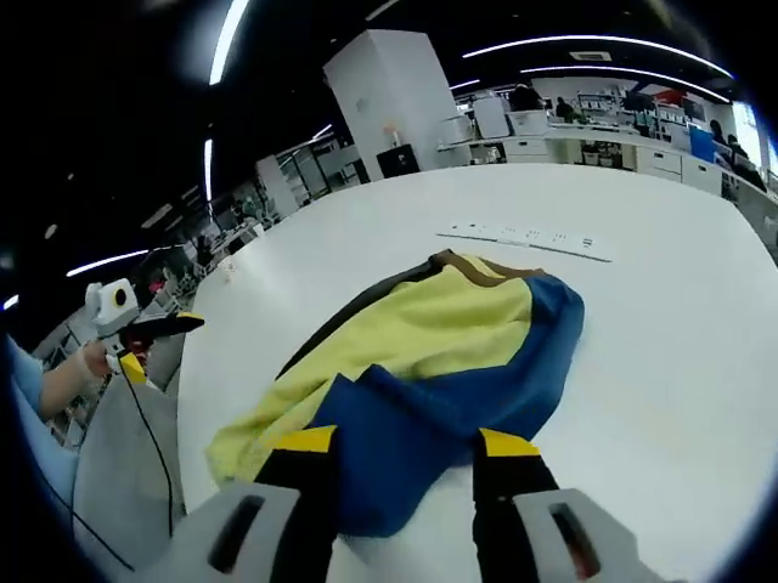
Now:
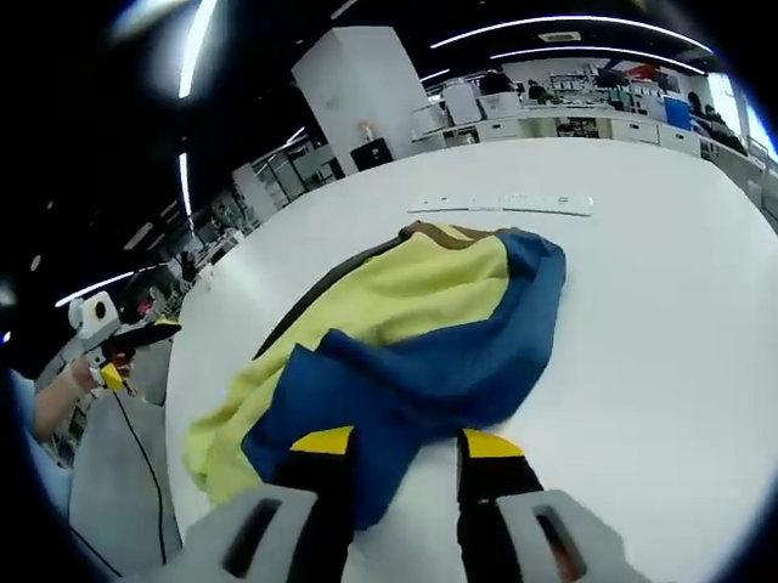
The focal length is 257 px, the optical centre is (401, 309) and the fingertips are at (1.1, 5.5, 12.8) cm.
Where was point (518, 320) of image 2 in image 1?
[537, 365]
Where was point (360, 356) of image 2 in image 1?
[399, 391]
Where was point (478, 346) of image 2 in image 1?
[499, 387]
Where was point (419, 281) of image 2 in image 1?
[450, 316]
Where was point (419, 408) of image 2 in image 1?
[446, 438]
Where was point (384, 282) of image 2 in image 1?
[416, 313]
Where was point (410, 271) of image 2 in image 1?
[441, 304]
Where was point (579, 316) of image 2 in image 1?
[590, 364]
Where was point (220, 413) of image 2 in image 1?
[252, 423]
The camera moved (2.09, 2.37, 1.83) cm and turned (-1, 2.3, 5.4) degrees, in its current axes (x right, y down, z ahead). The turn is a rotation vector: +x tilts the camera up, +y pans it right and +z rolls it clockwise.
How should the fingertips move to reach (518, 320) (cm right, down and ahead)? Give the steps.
In image 1: (537, 365)
Lens distortion: too large to triangulate
Estimated depth ≈ 14.6 cm
Right of the camera ≈ 7.1 cm
Down from the camera ≈ 0.6 cm
From the fingertips = (right, down, depth) − fingertips = (7.1, 0.6, 14.6) − (1.1, 5.5, 12.8) = (6.0, -4.9, 1.8) cm
Would the fingertips close on that exact spot? no
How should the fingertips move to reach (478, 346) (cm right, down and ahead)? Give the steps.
In image 1: (499, 387)
Lens distortion: too large to triangulate
Estimated depth ≈ 13.8 cm
Right of the camera ≈ 4.3 cm
Down from the camera ≈ 2.1 cm
From the fingertips = (right, down, depth) − fingertips = (4.3, 2.1, 13.8) − (1.1, 5.5, 12.8) = (3.2, -3.4, 1.0) cm
Would the fingertips close on that exact spot? no
